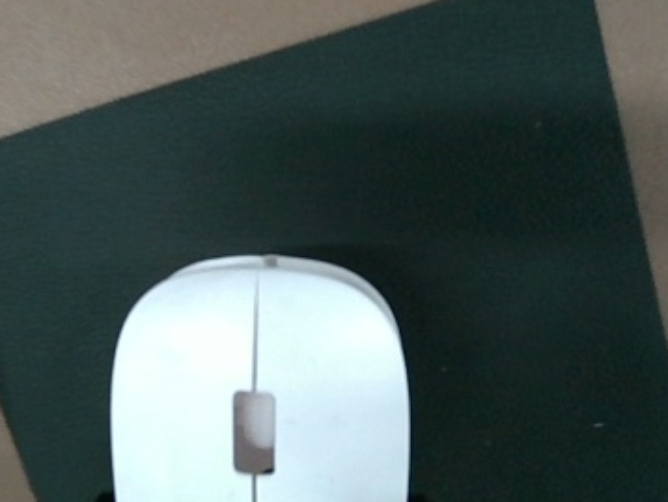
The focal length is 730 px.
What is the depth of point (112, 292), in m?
0.18
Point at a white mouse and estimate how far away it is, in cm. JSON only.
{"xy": [258, 377], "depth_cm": 13.0}
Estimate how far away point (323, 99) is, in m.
0.17
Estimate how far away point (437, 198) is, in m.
0.17
